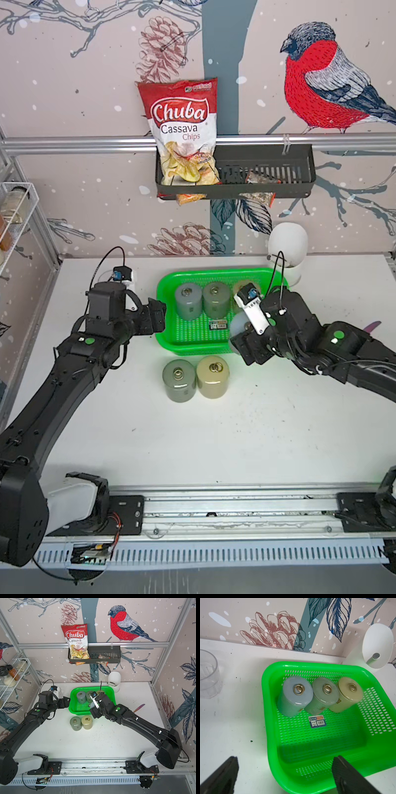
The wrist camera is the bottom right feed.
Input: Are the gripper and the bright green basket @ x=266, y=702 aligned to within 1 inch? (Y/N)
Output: N
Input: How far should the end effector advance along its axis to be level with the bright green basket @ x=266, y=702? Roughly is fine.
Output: 14 centimetres
